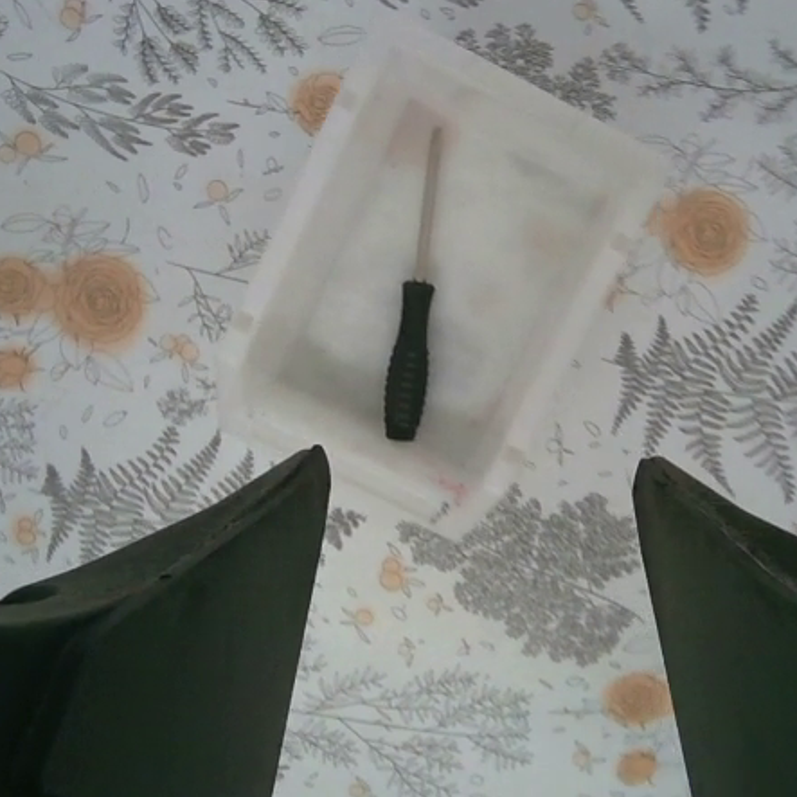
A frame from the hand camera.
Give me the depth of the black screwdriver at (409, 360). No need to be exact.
Approximately 32 centimeters.
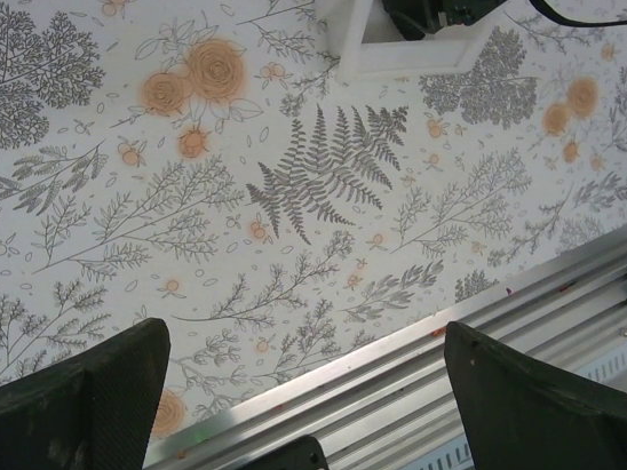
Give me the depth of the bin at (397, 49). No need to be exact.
Approximately 33 centimeters.
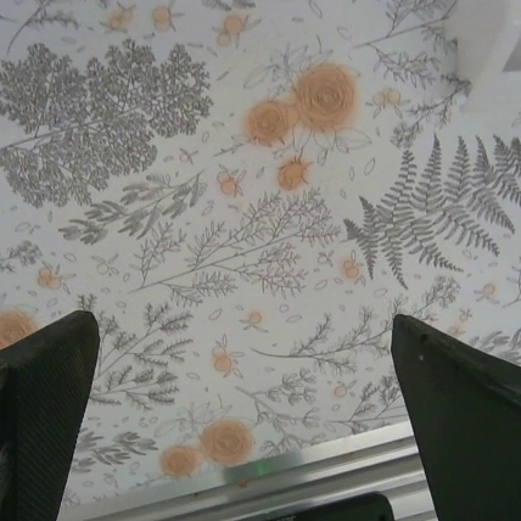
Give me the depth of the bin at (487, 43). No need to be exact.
Approximately 27 centimeters.
